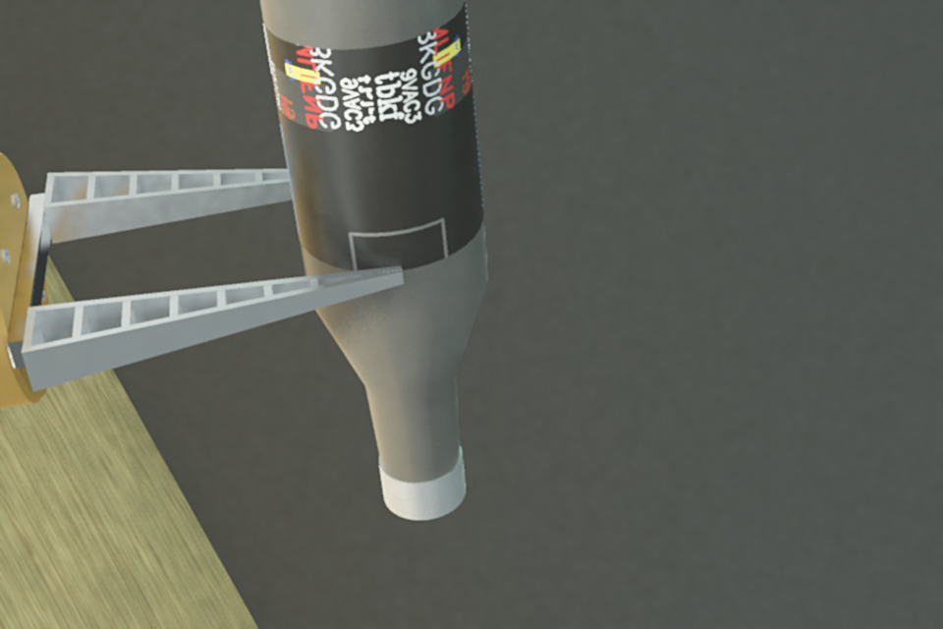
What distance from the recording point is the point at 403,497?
0.56 metres

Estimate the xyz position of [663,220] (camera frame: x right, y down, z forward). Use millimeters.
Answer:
(198, -97, 1616)

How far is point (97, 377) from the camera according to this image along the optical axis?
149.4 centimetres

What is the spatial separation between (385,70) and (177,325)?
0.10 meters

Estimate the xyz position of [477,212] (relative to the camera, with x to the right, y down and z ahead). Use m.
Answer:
(0.002, -0.032, 0.495)

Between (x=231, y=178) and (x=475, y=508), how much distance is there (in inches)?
41.67

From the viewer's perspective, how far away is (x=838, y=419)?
156.5cm

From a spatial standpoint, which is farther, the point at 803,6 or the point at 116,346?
the point at 803,6

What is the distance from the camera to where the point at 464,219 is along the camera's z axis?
0.49m

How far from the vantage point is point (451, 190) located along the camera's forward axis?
477 mm

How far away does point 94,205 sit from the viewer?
1.711 ft

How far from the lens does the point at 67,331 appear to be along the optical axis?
0.47 meters

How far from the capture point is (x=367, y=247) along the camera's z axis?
0.48m

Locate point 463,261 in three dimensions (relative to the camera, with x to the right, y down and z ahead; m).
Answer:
(-0.003, -0.017, 0.493)

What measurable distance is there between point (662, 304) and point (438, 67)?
116.4 cm

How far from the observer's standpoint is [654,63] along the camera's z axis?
1653 mm

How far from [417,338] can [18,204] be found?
0.442 ft

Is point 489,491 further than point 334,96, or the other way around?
point 489,491

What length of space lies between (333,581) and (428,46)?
3.819 feet

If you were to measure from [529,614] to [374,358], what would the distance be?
1.07 m
